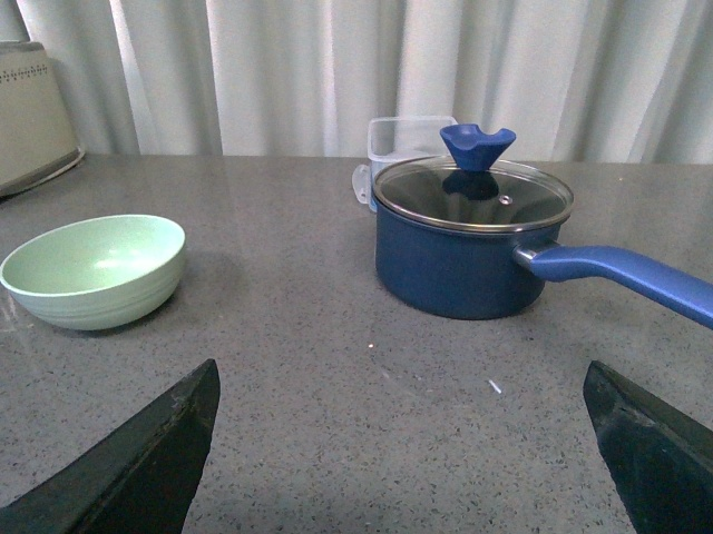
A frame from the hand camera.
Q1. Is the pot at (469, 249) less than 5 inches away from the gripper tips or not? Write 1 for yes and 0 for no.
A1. 0

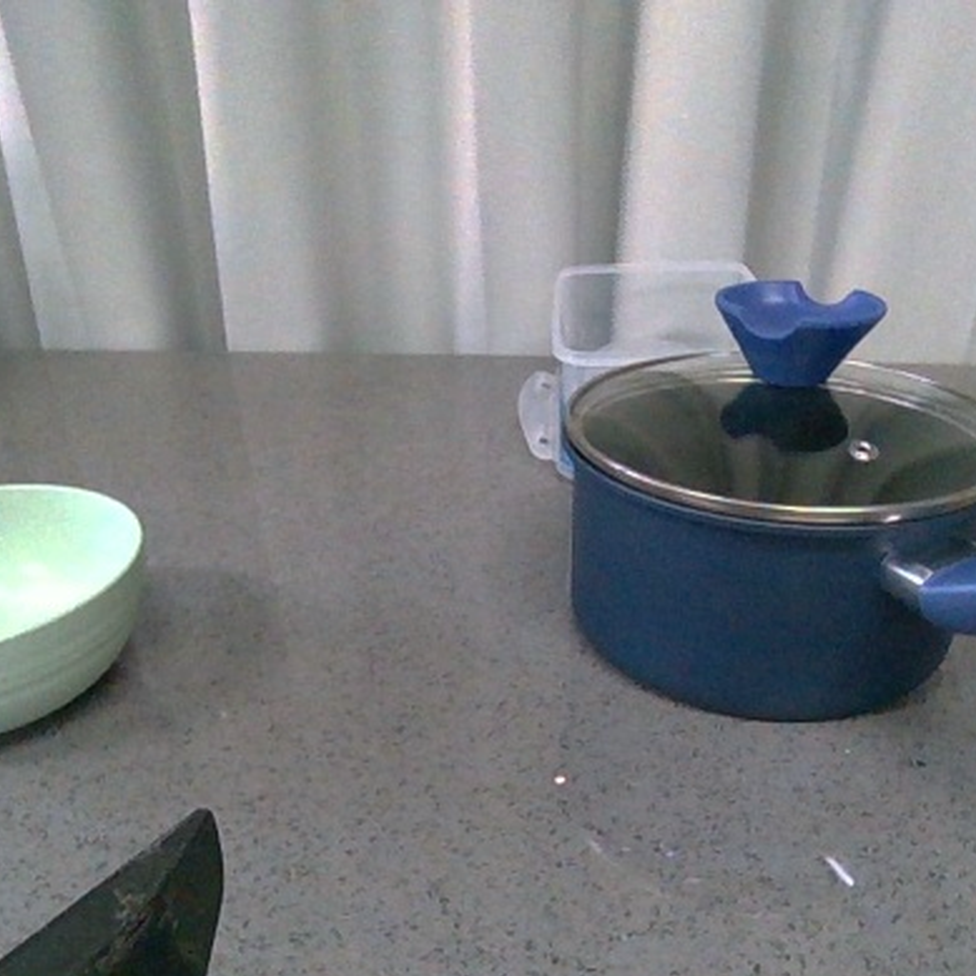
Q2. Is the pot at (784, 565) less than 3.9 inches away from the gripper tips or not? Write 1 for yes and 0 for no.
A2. 0

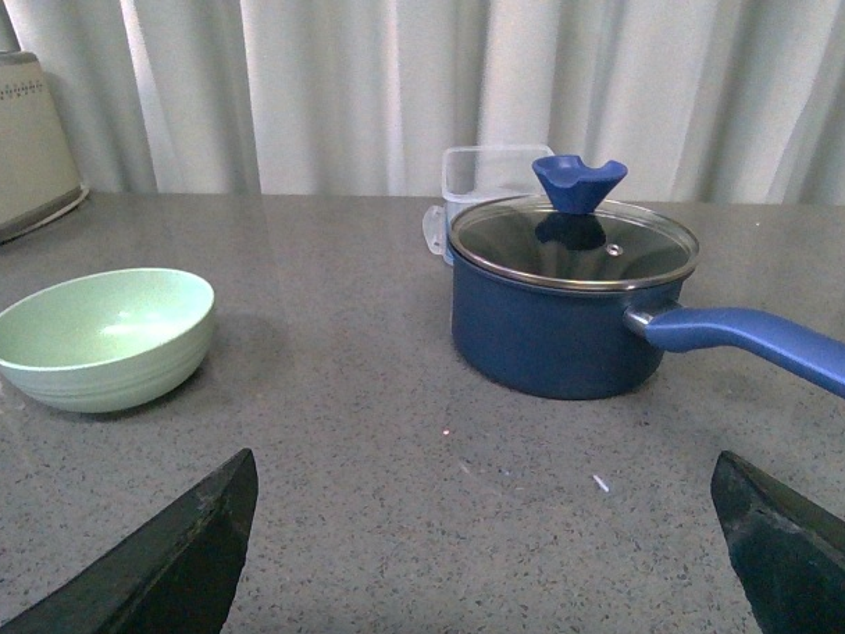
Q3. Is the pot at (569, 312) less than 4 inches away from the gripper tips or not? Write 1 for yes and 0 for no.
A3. 0

